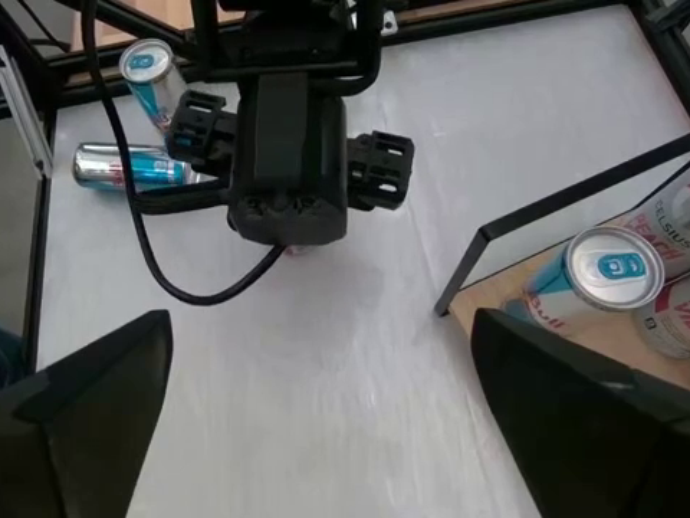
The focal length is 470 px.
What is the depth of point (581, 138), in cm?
49.4
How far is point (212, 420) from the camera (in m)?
0.441
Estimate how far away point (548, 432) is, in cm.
8.2
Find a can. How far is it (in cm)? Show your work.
Pixel: (150, 72)
Endpoints: (136, 96), (178, 72)
Span in pixels = sqrt((178 - 136)**2 + (96 - 72)**2) = 48 px
Real span ~ 4.6 cm
Depth = focal length * real span / span in pixels = 470 * 4.6 / 48 = 45.0 cm
